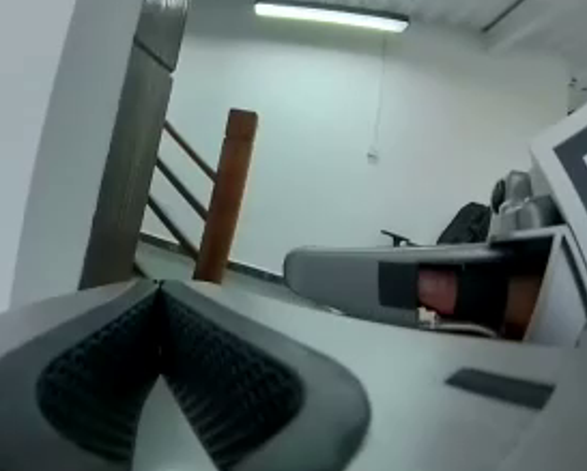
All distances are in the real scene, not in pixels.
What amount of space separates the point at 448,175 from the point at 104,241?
2.981 meters

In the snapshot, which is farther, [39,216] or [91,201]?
[91,201]

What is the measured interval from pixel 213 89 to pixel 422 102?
1.797 m

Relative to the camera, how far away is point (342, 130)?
2.730m

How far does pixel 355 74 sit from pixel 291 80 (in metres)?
0.550

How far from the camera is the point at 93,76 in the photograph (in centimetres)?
21.7

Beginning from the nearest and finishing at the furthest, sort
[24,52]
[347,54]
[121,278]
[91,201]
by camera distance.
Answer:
[24,52]
[91,201]
[121,278]
[347,54]

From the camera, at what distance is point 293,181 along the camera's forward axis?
2.807 metres

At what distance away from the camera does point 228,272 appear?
2.928 meters

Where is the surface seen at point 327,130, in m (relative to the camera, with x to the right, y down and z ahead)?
(0.317, -0.848, 2.725)

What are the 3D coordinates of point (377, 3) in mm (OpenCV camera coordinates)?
(830, -1770, 2325)

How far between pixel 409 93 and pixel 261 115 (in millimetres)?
1272

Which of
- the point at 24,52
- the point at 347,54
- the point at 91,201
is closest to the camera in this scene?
the point at 24,52

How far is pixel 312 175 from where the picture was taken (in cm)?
280.2

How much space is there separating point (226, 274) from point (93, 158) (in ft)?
8.795

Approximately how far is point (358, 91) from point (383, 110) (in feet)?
0.874

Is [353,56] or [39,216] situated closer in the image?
[39,216]

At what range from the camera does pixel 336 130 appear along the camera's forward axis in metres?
2.728

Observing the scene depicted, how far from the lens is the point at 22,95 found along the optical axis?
0.569ft

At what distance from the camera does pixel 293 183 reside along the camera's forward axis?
9.223ft

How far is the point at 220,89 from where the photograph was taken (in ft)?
8.536

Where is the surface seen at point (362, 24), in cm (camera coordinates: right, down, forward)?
(59.9, -142.6, 210.7)

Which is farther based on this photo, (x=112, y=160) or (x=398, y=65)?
(x=398, y=65)
